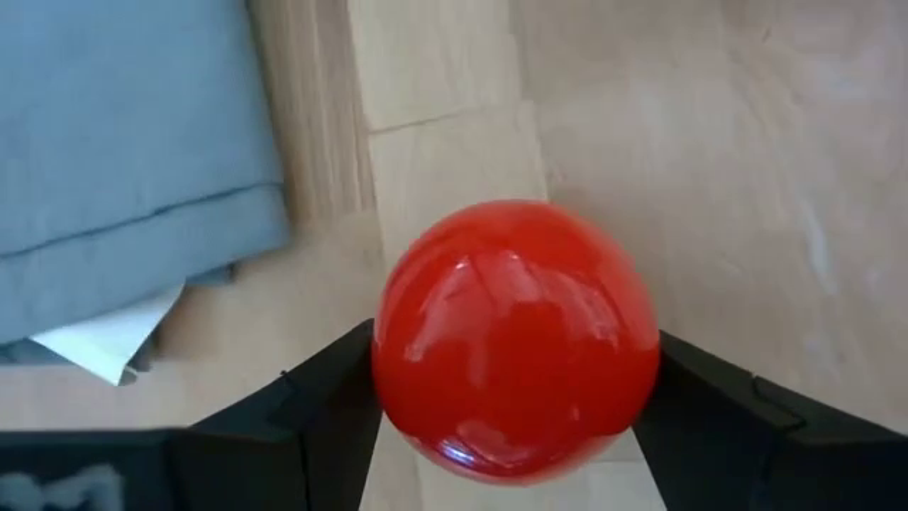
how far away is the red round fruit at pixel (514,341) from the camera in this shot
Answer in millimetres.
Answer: Roughly 75 millimetres
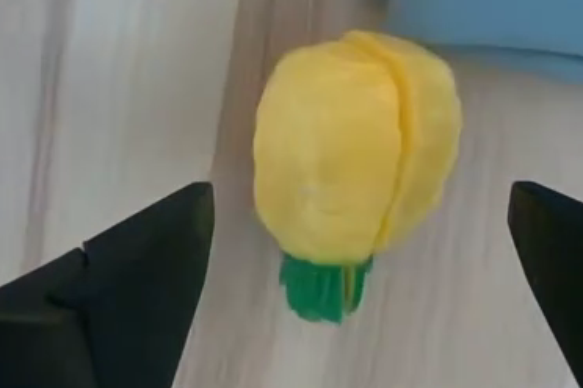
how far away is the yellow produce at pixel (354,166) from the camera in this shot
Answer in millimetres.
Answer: Roughly 109 millimetres
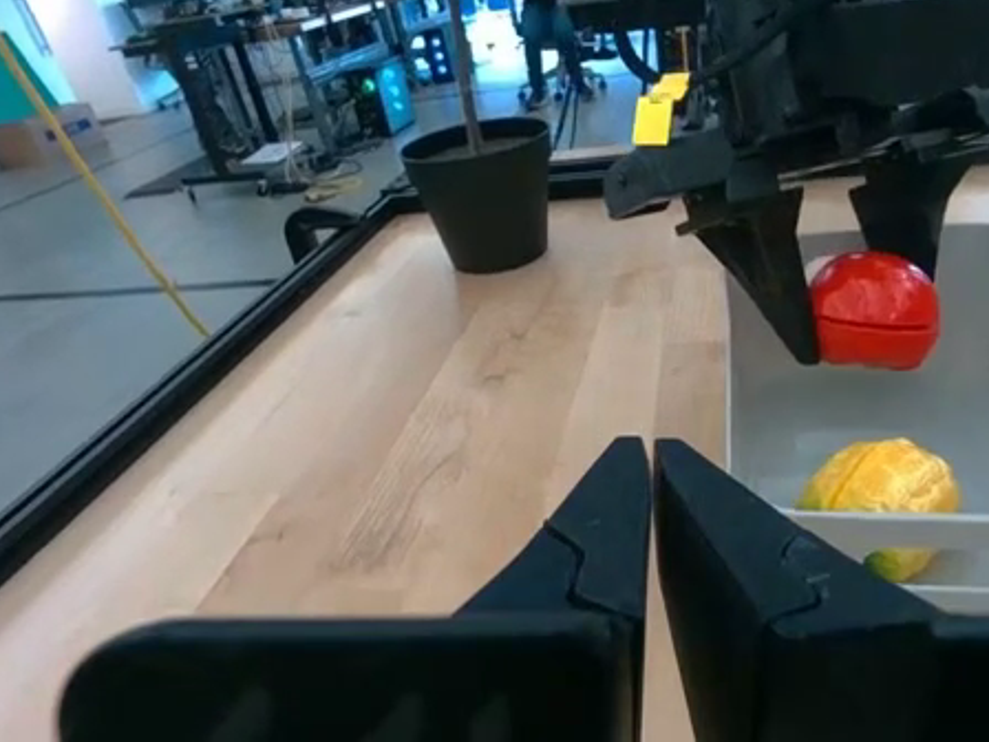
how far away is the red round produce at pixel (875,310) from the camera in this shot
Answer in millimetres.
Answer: Roughly 285 millimetres
